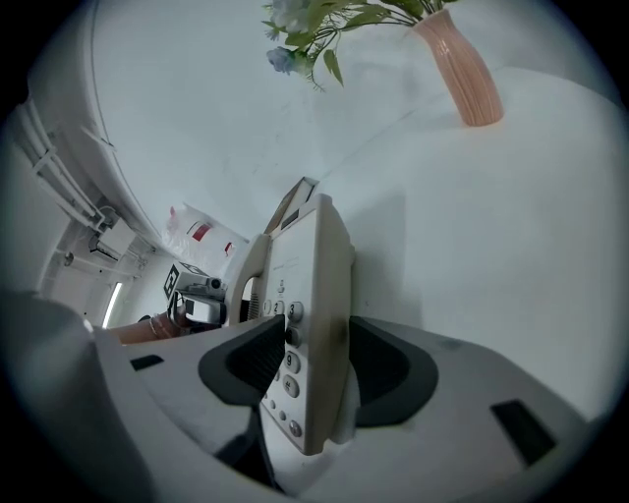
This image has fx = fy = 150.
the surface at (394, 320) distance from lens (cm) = 10
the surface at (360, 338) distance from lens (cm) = 9
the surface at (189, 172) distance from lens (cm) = 54
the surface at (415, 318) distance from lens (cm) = 9
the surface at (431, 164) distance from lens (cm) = 14
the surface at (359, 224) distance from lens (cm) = 19
